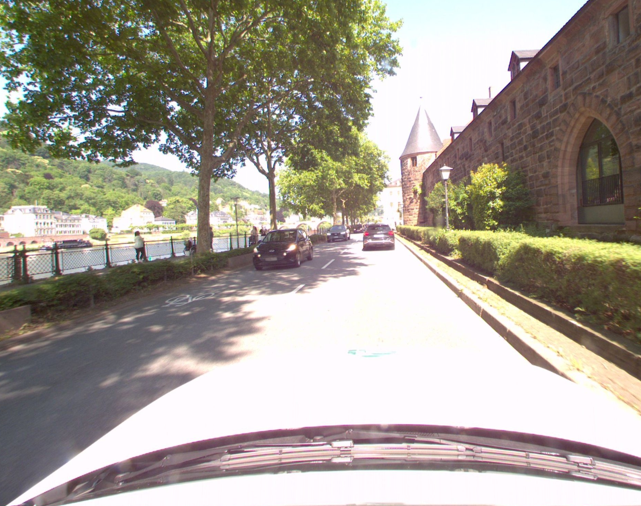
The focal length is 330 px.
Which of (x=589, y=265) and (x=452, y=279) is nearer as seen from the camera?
(x=589, y=265)

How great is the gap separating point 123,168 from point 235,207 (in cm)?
673

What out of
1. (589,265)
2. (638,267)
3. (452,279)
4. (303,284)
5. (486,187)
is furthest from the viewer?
(486,187)

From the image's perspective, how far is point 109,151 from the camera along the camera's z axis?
20.9 meters

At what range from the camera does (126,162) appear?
22016mm

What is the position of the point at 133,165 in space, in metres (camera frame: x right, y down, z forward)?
(-11.40, -5.45, 22.28)

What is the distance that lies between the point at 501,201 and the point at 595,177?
469 centimetres

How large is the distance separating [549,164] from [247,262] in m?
14.7

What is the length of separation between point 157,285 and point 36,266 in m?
7.45

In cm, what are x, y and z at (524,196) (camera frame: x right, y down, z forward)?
(1060, -284, 1574)

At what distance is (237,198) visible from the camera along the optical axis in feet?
78.1

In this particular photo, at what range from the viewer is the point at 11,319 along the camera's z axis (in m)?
6.48

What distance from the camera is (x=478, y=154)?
23.3m

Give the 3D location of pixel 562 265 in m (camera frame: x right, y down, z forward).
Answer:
(3.09, 0.18, 3.87)

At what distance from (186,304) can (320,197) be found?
42606 mm

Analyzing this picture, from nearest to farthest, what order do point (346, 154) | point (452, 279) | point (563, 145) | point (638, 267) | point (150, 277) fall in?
point (638, 267) → point (452, 279) → point (150, 277) → point (563, 145) → point (346, 154)

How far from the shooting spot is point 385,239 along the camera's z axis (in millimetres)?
17574

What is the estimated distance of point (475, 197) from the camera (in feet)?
59.6

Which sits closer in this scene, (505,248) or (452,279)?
(505,248)

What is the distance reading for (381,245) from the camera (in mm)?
17666

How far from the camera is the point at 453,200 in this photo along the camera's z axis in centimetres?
2299

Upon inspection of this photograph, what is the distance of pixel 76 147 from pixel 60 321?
1621cm

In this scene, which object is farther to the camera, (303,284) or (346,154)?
(346,154)
